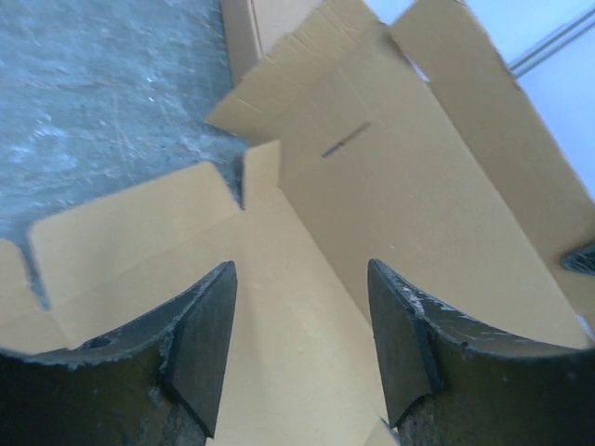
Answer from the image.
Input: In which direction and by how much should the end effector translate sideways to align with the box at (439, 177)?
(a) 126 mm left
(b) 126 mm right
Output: b
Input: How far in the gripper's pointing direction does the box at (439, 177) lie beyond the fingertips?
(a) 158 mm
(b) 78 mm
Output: a
